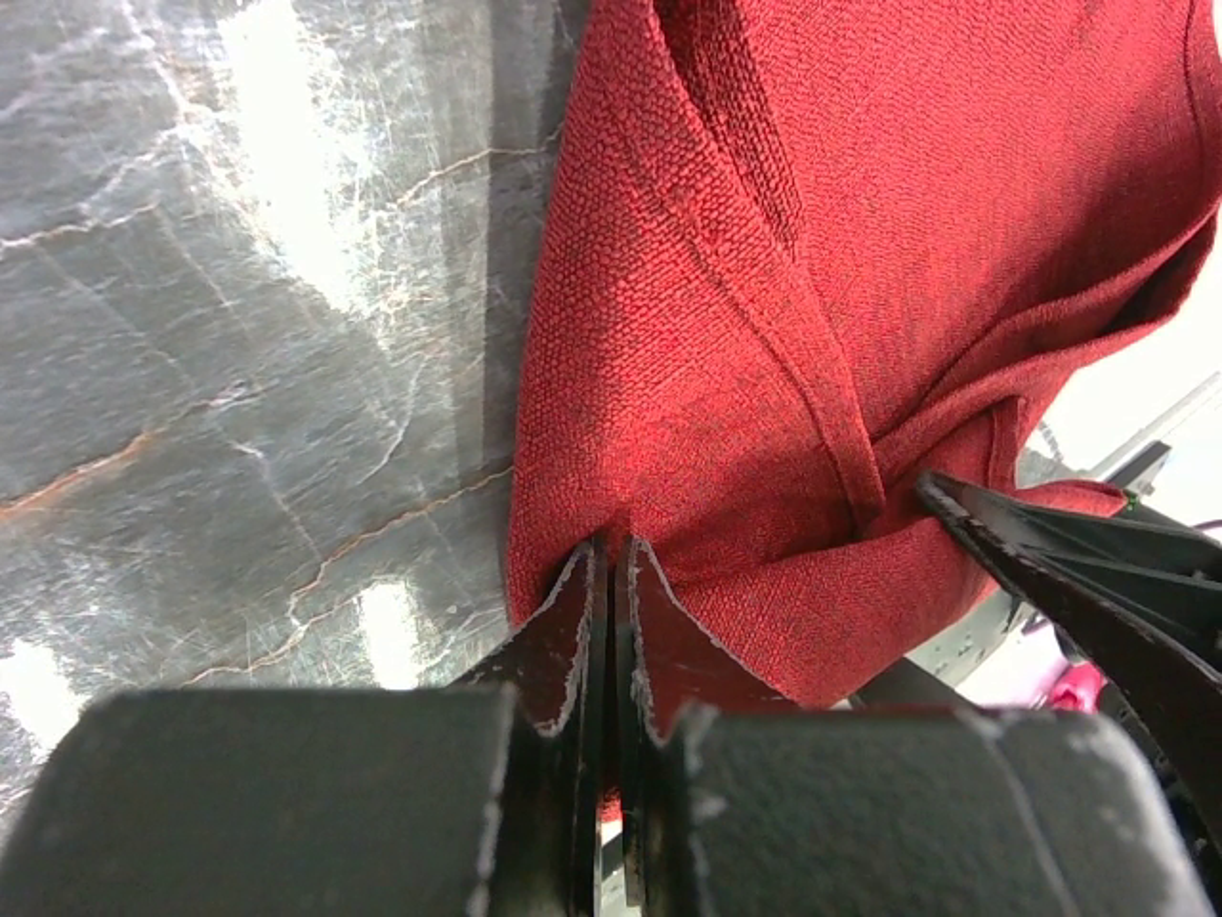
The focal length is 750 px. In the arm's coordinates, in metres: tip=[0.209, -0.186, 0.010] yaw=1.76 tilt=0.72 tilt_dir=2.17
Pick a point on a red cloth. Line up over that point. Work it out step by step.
Red cloth: pixel (850, 228)
Going straight down, the gripper lands at: (592, 537)
Error right in the picture ≈ 0.068 m
Error up in the picture ≈ 0.051 m
Picture right, in the arm's axes = (cos(yaw), sin(yaw)) = (cos(1.76), sin(1.76)) = (-0.188, 0.982)
Picture up, in the arm's axes = (-sin(yaw), cos(yaw)) = (-0.982, -0.188)
Move = error right · picture right + error up · picture up = 0.068 · (-0.188, 0.982) + 0.051 · (-0.982, -0.188) = (-0.063, 0.057) m
Goal = tip + move = (0.209, -0.186) + (-0.063, 0.057) = (0.146, -0.129) m
Length of the move = √((-0.063)² + 0.057²) = 0.085 m
Lined up before moving (within 0.02 m)? 0.085 ≥ 0.02, so no
